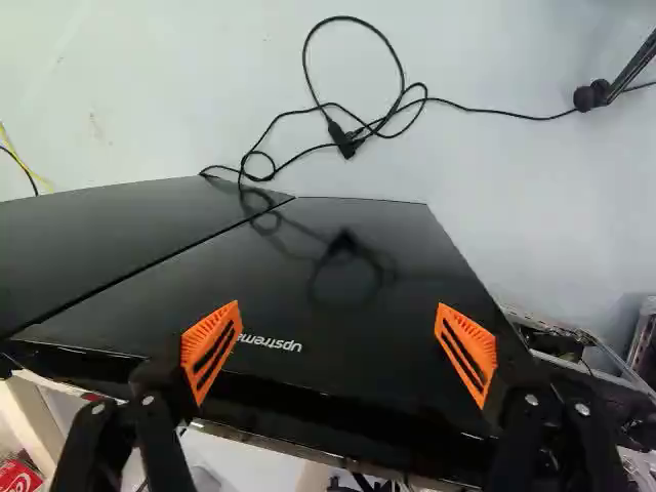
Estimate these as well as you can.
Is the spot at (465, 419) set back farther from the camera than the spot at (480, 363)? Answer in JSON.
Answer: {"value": true}
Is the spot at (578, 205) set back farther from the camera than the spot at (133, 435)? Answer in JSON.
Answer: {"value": true}
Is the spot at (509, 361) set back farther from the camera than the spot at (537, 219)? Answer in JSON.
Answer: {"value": false}
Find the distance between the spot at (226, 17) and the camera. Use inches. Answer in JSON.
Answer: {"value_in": 29.8}
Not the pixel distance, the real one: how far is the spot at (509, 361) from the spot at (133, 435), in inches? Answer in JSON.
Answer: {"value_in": 7.0}
